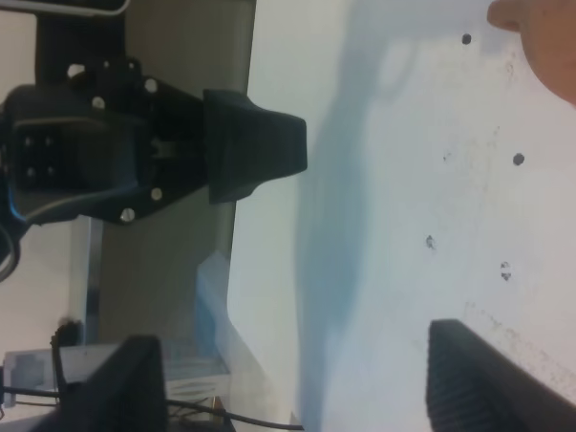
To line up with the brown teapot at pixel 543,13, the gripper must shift right.
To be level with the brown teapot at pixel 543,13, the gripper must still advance 18.8 cm.
